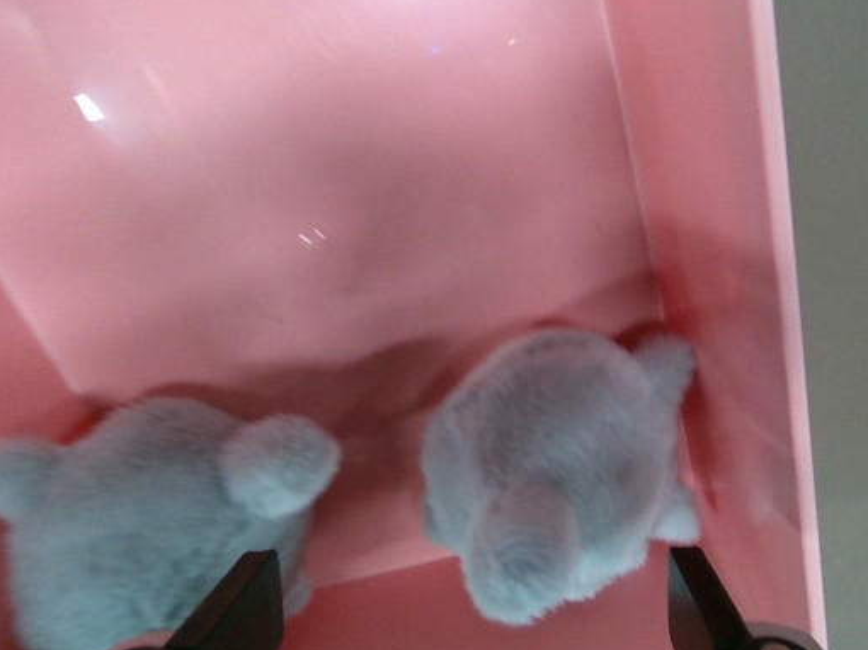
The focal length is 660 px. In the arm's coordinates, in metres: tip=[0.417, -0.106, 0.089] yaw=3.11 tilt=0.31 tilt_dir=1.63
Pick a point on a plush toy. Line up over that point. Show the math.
Plush toy: pixel (550, 453)
Spot straight below the gripper: (477, 461)
Offset right in the image ~ 0.022 m
Offset up in the image ~ 0.006 m
Image right, in the arm's axes = (cos(yaw), sin(yaw)) = (cos(3.11), sin(3.11)) = (-1.000, 0.032)
Image up, in the arm's axes = (-sin(yaw), cos(yaw)) = (-0.032, -1.000)
Move = offset right * image right + offset up * image up = 0.022 * (-1.000, 0.032) + 0.006 * (-0.032, -1.000) = (-0.022, -0.005) m
Target = tip + move = (0.417, -0.106) + (-0.022, -0.005) = (0.395, -0.111) m
Length of the move = sqrt((-0.022)**2 + (-0.005)**2) = 0.023 m
Lined up already (within 0.02 m)? 0.023 >= 0.02, so no
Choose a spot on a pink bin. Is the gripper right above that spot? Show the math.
Pink bin: pixel (300, 155)
Spot straight below the gripper: (477, 461)
Offset right in the image ~ -0.055 m
Offset up in the image ~ 0.083 m
Image right, in the arm's axes = (cos(yaw), sin(yaw)) = (cos(3.11), sin(3.11)) = (-1.000, 0.032)
Image up, in the arm's axes = (-sin(yaw), cos(yaw)) = (-0.032, -1.000)
Move = offset right * image right + offset up * image up = -0.055 * (-1.000, 0.032) + 0.083 * (-0.032, -1.000) = (0.052, -0.085) m
Target = tip + move = (0.417, -0.106) + (0.052, -0.085) = (0.469, -0.191) m
Length of the move = sqrt(0.052**2 + (-0.085)**2) = 0.100 m
Lined up (within 0.02 m)? 0.100 >= 0.02, so no
